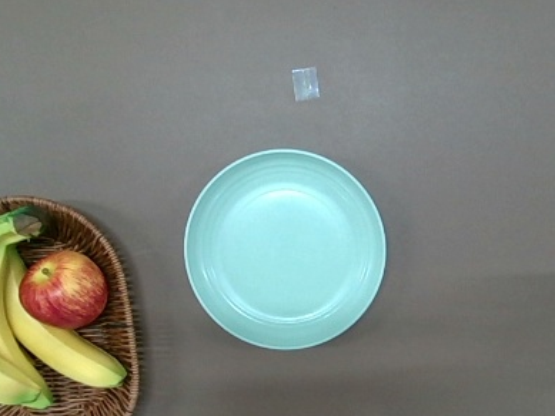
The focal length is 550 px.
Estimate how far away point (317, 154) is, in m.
0.55
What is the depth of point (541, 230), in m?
0.55
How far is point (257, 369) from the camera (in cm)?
58.8
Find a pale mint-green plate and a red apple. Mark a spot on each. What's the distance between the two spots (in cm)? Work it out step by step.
Pale mint-green plate: at (284, 232), depth ≈ 55.9 cm
Red apple: at (62, 288), depth ≈ 52.0 cm
Offset in the image plane ≈ 21.6 cm
Depth offset = 55.9 - 52.0 = 3.9 cm
Total distance = √(offset in the image plane² + depth offset²) = √(21.6² + 3.9²) = 21.9 cm
